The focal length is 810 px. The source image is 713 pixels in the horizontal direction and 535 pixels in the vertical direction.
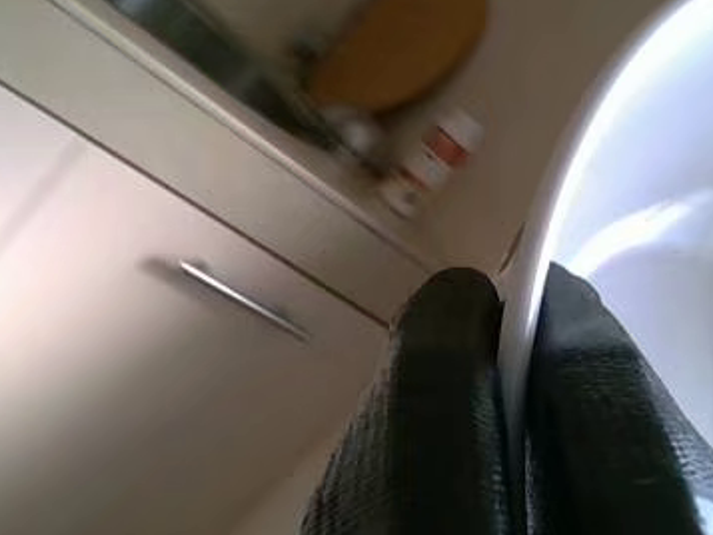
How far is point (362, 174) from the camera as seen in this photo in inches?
39.01

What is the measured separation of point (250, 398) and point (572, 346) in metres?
0.839

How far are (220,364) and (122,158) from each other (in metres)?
0.254

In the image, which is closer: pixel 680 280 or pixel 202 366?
pixel 680 280

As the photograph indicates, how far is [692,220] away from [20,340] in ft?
2.436

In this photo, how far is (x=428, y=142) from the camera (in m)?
0.919

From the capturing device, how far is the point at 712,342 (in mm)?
143

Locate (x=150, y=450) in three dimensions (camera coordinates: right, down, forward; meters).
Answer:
(-0.219, 0.195, 0.891)

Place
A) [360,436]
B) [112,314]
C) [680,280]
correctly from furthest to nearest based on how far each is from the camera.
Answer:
1. [112,314]
2. [680,280]
3. [360,436]

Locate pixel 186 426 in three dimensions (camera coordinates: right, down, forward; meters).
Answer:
(-0.180, 0.169, 0.887)

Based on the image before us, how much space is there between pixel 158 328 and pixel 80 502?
0.776 ft

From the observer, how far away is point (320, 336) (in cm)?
86.7

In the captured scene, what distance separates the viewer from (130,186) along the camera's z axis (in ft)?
2.352

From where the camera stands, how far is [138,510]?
930 millimetres

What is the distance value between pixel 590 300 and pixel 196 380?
0.813 m

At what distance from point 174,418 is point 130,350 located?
0.102 meters

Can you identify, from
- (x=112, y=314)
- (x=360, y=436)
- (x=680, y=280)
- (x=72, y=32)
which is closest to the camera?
(x=360, y=436)

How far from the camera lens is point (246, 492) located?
0.958 meters

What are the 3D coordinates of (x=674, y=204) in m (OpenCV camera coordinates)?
(0.055, -0.011, 0.136)

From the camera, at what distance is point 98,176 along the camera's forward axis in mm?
703

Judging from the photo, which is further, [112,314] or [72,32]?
[112,314]

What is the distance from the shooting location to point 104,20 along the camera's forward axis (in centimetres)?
64.0
